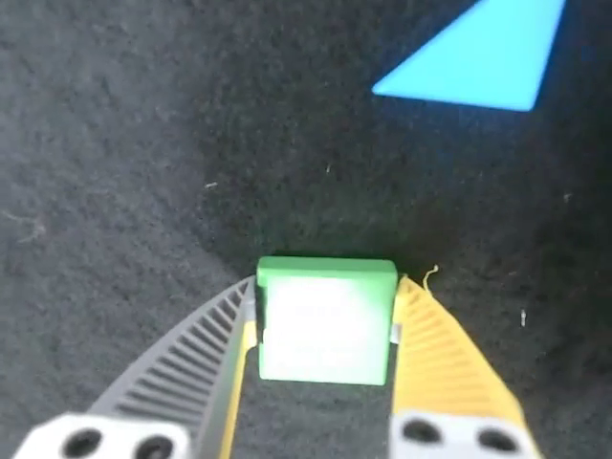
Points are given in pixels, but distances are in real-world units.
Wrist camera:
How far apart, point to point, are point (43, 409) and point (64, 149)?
Estimated: 9.1cm.
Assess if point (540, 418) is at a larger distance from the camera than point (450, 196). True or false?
true
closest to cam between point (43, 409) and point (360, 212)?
Point (360, 212) is nearer the lens.
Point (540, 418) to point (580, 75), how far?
The distance is about 10.0cm.
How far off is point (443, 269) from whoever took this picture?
About 11.5cm.
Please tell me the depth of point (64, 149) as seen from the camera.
Roughly 10.8cm.
